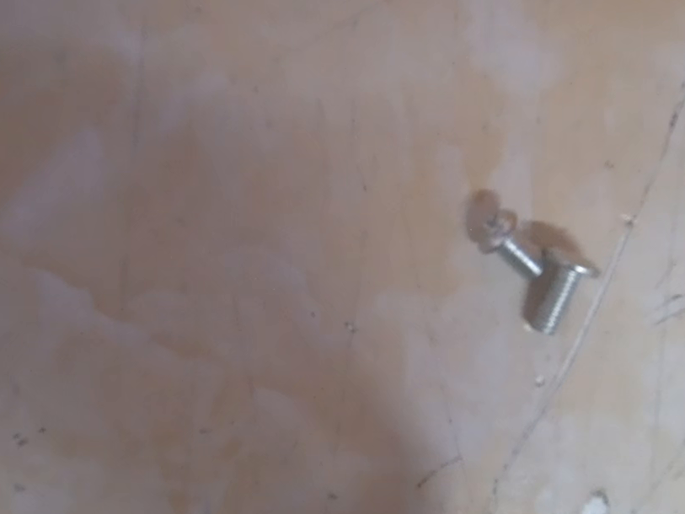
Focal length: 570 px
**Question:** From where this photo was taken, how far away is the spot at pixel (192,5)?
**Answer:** 4.4in

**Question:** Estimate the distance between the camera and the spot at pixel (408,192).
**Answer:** 4.4in

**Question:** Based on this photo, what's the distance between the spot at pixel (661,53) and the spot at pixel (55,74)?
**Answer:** 4.5in

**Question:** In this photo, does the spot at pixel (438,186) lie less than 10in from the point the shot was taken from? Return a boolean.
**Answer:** true

